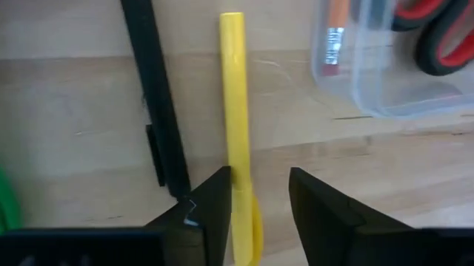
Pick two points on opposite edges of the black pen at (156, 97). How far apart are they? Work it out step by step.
Physical size ≈ 1.0 cm
Edge pixels: (145, 100), (170, 95)
Apparent size = √((170 - 145)² + (100 - 95)²) = 25 px
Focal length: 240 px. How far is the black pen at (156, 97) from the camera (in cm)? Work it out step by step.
Distance = focal length · physical size / apparent size = 240 · 1.0 / 25 = 9.6 cm
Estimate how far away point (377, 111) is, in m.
0.136
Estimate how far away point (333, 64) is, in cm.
11.6
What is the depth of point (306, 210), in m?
0.083
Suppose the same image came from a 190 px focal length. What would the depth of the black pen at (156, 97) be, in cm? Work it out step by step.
Distance = focal length · physical size / apparent size = 190 · 1.0 / 25 = 7.6 cm
